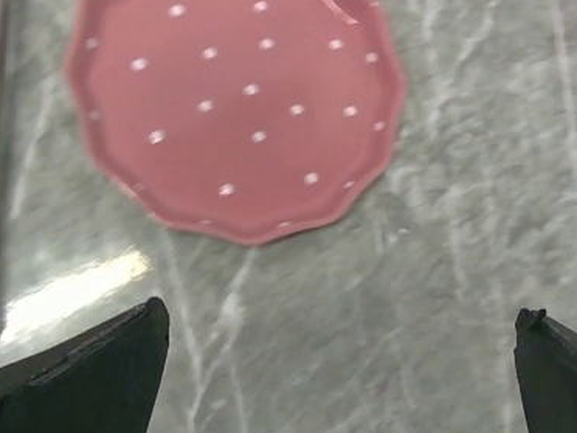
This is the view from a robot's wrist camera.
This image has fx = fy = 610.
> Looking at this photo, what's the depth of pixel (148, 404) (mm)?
141 millimeters
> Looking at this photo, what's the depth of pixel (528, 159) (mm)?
417 millimeters
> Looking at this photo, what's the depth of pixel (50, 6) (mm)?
378 millimeters
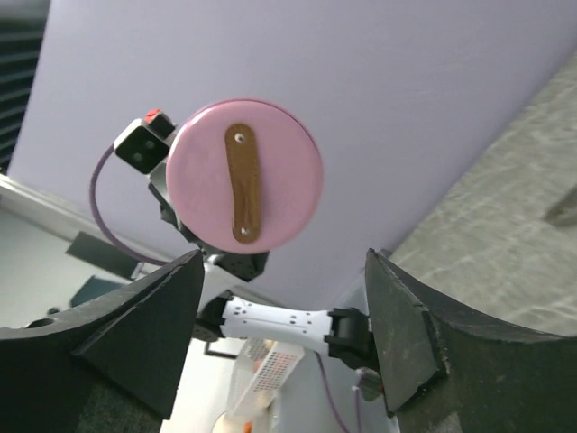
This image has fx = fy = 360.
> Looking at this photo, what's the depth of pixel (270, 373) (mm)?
1025 millimeters
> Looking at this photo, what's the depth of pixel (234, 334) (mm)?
634 millimeters
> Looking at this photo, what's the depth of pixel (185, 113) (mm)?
733 millimeters
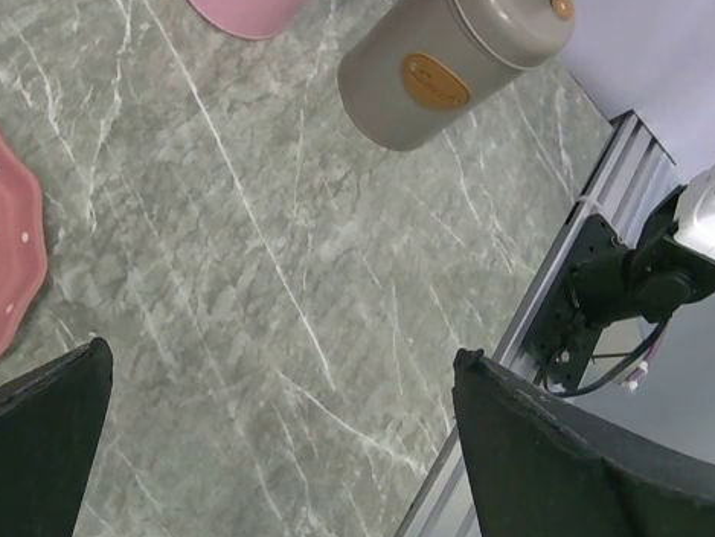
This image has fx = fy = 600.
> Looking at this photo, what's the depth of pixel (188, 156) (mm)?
423 millimeters
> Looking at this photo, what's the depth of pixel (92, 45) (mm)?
405 millimeters
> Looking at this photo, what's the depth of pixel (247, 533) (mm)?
373 millimeters
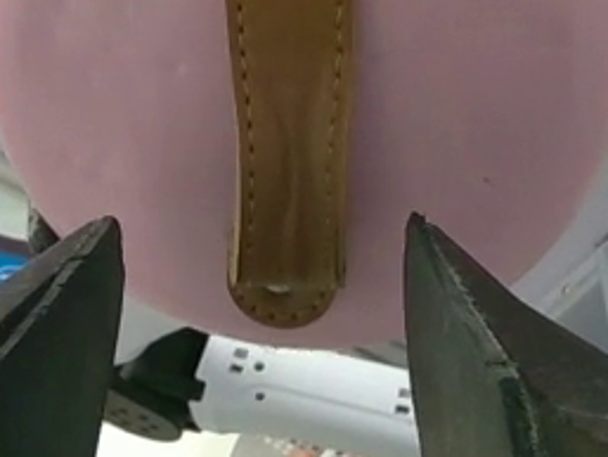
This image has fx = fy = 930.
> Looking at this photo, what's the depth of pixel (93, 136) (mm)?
154 millimeters
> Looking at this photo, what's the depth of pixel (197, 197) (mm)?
158 millimeters
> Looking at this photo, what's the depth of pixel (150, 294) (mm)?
171 millimeters
